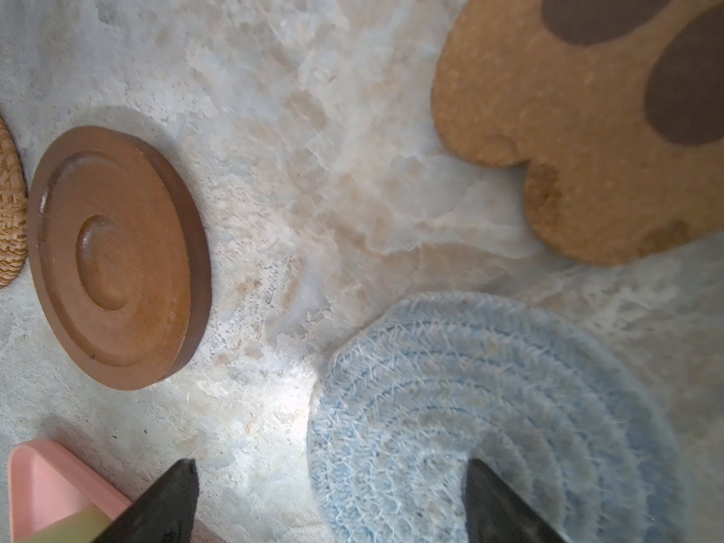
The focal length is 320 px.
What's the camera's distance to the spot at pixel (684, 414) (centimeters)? 8.8 centimeters
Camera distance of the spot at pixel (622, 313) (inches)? 3.5 inches
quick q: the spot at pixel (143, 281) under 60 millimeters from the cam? Nope
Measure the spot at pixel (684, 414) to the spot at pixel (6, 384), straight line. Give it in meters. 0.344 meters
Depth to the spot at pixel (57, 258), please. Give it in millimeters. 143 millimeters
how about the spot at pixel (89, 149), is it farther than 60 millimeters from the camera Yep
